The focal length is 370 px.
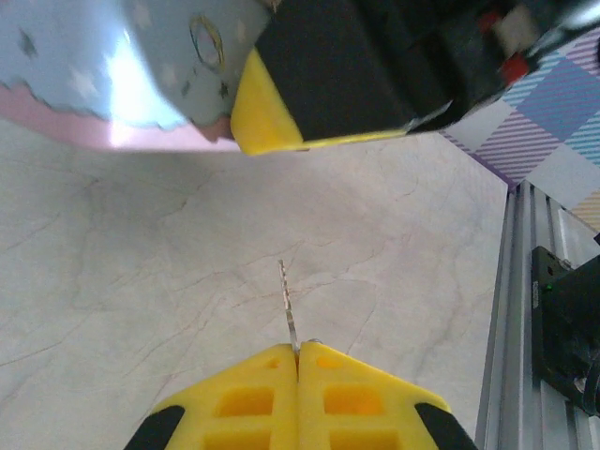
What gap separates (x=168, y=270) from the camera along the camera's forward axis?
8.20 inches

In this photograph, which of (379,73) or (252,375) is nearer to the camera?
(252,375)

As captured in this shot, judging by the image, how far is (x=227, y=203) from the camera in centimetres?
26.4

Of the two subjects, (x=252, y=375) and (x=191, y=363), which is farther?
(x=191, y=363)

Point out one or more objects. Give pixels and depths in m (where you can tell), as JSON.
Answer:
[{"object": "tiny thin metallic key", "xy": [288, 304]}, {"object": "box", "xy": [112, 75]}, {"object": "aluminium rail", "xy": [511, 309], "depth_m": 0.334}]

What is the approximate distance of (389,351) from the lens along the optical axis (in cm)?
23.9

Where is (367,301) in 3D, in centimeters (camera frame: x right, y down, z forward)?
(5.1, 5.3, 26.0)

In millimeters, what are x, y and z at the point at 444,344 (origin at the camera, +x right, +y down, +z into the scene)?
(109, 86, 265)

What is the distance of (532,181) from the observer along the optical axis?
60.0cm

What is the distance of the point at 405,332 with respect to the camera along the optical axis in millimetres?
256

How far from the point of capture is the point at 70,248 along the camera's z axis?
192 mm

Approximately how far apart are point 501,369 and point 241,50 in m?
0.283

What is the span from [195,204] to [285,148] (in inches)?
5.33

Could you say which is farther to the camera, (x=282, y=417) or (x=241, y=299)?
(x=241, y=299)

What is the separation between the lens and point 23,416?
140 mm

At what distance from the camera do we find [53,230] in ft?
0.638

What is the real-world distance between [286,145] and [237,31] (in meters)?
0.053

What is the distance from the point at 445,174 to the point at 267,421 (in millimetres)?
466
